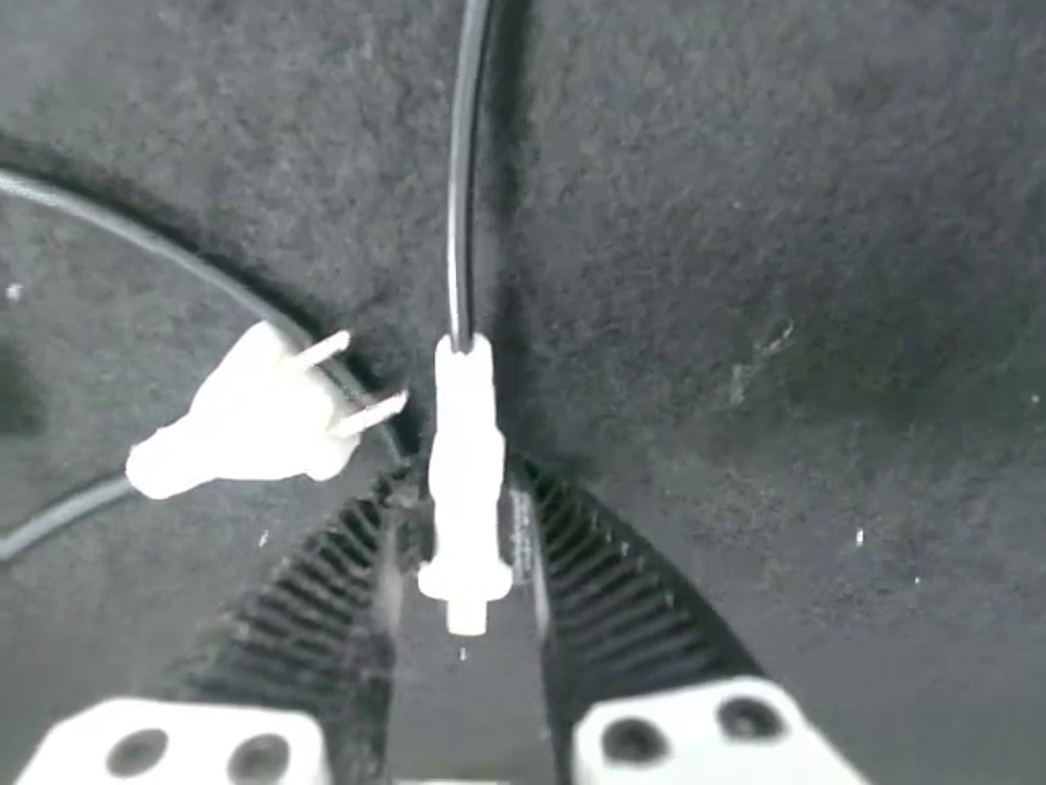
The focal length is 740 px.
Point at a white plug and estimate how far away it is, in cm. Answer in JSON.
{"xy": [270, 417], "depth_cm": 11.2}
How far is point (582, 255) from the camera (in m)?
0.106
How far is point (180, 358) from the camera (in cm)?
11.9
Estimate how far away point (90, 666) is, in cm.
16.3
